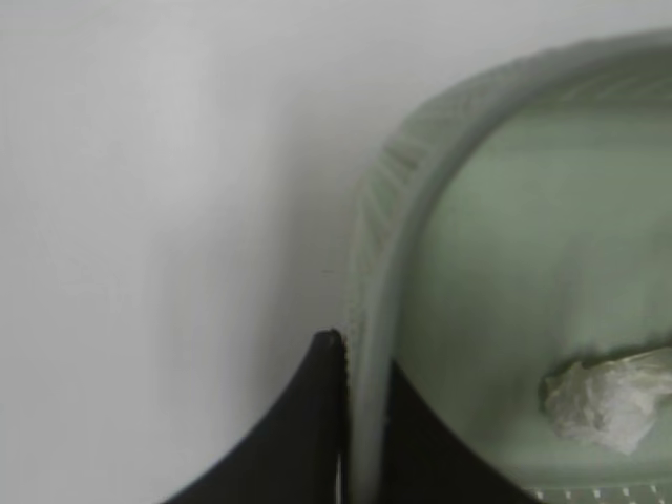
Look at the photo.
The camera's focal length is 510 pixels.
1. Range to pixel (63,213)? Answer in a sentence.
From the viewpoint of this photo, pixel (63,213) is 20.8 cm away.
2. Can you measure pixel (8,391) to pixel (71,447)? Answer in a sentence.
Pixel (8,391) and pixel (71,447) are 3.7 cm apart.
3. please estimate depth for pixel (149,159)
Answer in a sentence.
The depth of pixel (149,159) is 20.5 cm.
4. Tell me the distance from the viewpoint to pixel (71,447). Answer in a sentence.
The distance between the camera and pixel (71,447) comes out to 23.0 cm.
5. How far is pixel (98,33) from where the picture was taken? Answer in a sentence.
From the viewpoint of this photo, pixel (98,33) is 19.4 cm away.
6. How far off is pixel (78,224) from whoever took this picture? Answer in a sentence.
The camera is separated from pixel (78,224) by 20.9 cm.
